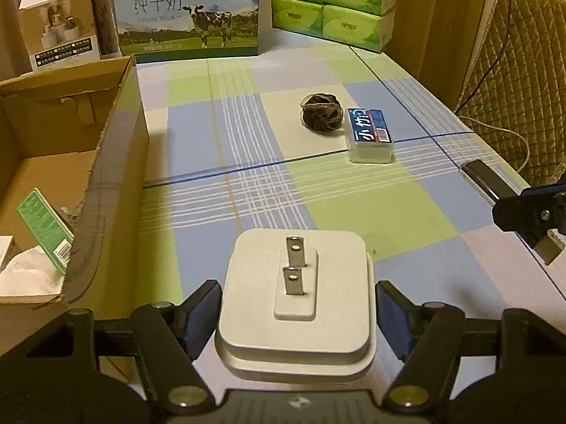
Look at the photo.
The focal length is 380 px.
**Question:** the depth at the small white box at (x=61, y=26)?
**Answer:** roughly 511 millimeters

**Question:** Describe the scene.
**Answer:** A black gripper holds a white two-prong plug above a table with a blue, green and white plaid cover. An open cardboard box stands on the left, and a dark round bundle and a small clear container with a blue label lie farther back. A carton with a cow on it and some green packages sit at the far edge.

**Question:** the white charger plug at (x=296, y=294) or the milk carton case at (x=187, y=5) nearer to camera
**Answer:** the white charger plug

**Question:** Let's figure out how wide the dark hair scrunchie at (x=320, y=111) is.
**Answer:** roughly 57 millimeters

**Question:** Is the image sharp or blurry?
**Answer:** Fairly sharp, slightly grainy

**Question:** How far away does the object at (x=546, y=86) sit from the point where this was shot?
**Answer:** roughly 759 millimeters

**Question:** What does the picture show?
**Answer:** A black gripper is holding a white two-prong plug over a plaid-covered table with boxes and small items on it.

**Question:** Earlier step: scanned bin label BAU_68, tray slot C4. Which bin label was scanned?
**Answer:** BAU_68

